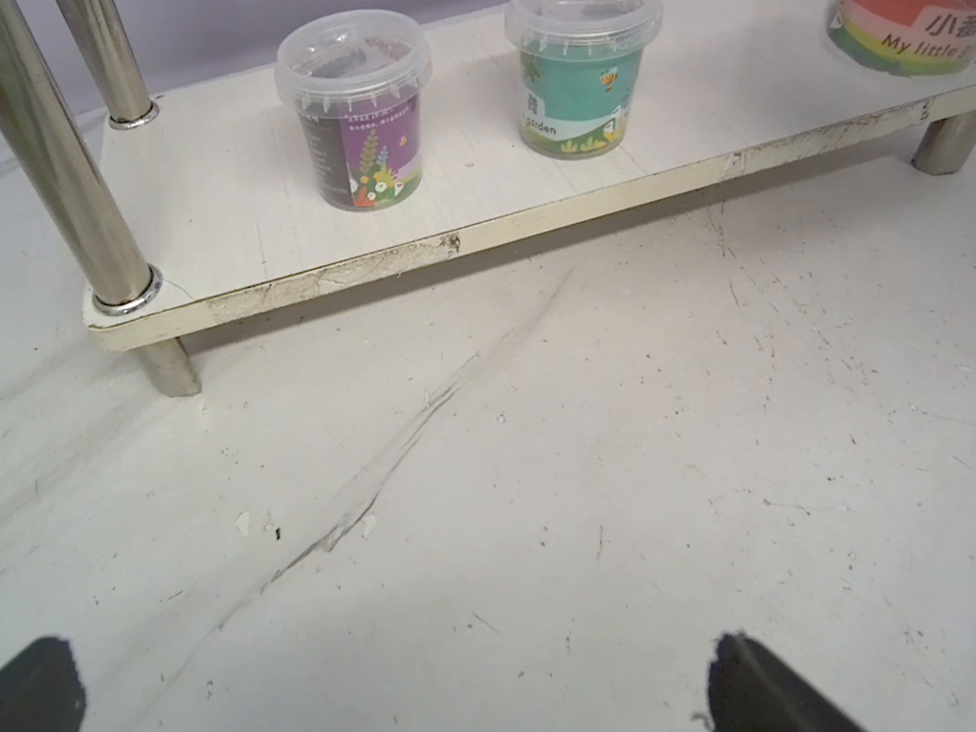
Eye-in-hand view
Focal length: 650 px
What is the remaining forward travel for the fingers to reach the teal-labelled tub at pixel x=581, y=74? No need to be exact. 0.24m
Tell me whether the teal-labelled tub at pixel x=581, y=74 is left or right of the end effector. right
